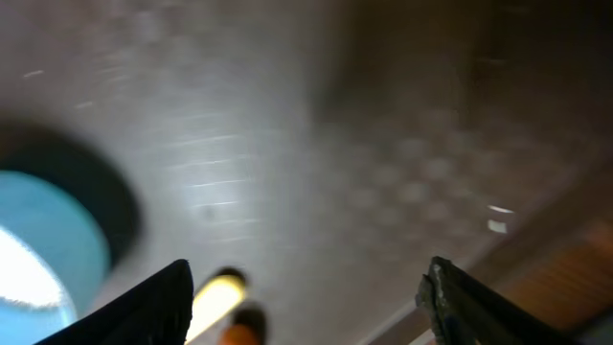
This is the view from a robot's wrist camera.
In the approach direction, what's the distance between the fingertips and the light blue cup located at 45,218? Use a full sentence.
Projected onto the approach axis, the distance from the fingertips to the light blue cup located at 45,218 comes to 6.1 centimeters.
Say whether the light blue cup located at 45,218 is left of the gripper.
yep
